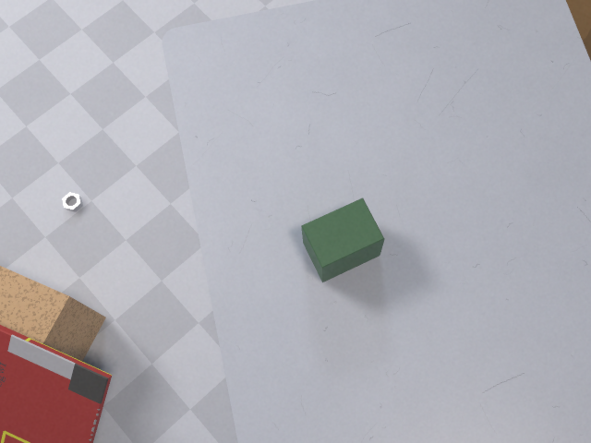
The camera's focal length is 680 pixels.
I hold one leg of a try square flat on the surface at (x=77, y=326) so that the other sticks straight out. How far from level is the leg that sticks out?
0°.

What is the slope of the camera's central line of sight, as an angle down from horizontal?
72°.

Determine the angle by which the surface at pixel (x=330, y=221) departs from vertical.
90°.

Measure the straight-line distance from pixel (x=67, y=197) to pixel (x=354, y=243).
6.8 inches.

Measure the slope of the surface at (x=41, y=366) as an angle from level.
35°.

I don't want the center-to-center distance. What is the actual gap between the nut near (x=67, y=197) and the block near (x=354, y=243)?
5.2 inches.

